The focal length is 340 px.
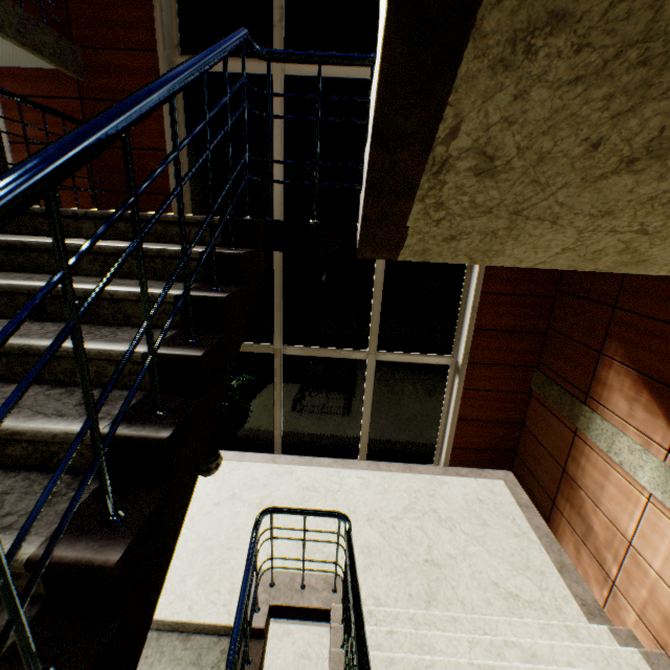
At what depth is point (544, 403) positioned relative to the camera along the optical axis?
448 centimetres

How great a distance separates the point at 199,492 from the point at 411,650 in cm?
308

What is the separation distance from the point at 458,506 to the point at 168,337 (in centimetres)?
450

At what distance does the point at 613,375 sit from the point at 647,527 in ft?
4.44

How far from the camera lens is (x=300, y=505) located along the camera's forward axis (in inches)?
173

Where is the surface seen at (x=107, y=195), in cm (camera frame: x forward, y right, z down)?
(425, -289, -177)

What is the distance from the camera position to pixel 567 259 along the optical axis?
1918 millimetres

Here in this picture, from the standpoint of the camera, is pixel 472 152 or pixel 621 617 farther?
pixel 621 617

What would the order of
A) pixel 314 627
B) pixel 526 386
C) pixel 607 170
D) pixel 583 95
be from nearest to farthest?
1. pixel 583 95
2. pixel 607 170
3. pixel 526 386
4. pixel 314 627

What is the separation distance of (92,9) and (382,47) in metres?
4.81

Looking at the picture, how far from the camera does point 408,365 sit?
4.98m

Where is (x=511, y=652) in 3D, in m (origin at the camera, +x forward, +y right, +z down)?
(2.65, 1.40, 2.52)

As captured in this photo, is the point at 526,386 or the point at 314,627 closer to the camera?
the point at 526,386

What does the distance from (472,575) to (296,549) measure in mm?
1929

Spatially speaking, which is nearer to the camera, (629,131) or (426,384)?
(629,131)

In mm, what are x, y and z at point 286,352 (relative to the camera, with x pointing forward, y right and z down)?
(4973, -723, 256)

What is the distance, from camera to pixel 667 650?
2691 mm

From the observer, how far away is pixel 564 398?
405 centimetres

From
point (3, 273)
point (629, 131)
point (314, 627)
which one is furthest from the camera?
point (314, 627)

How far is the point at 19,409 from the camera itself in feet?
3.90

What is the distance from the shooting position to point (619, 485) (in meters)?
3.24

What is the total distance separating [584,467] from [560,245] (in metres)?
3.14

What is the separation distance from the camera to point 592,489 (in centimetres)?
358
